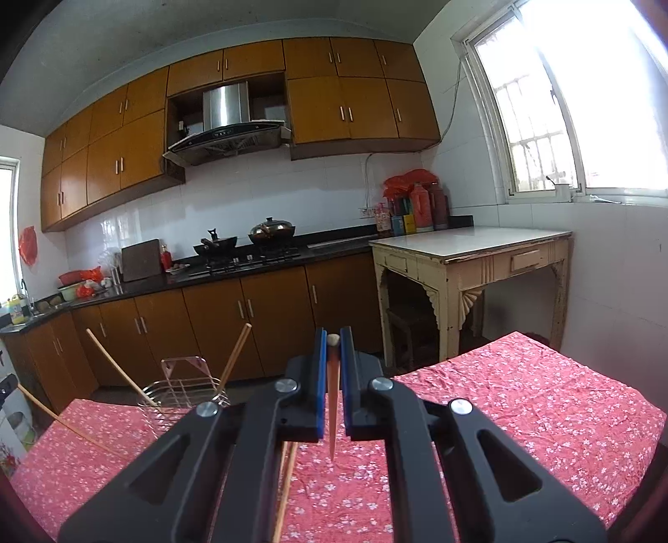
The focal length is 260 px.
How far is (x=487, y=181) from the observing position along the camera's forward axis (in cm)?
128.7

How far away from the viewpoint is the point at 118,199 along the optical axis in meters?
1.384

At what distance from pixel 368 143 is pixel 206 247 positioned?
49.86 inches

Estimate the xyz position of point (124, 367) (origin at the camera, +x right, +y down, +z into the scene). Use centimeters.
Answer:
(-145.8, 66.1, 125.4)

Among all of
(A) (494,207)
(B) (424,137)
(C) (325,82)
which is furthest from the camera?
(B) (424,137)

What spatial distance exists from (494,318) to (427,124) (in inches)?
56.88

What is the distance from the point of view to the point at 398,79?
1.469m

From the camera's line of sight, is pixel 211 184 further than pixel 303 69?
Yes

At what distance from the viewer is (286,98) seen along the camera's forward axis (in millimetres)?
1413

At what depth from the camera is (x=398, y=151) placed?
6.226ft

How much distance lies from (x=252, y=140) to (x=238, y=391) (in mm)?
1609

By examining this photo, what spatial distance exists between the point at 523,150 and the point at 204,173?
2205mm

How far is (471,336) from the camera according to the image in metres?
1.563

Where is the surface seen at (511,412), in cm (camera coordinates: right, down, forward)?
(27.7, 21.8, 28.3)

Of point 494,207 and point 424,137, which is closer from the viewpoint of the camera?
point 494,207

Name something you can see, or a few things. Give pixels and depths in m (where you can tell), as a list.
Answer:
- wire holder [184, 389]
- worn cream side table [472, 251]: 0.672 m

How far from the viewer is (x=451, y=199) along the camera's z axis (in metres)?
1.708

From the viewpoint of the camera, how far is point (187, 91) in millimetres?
1226
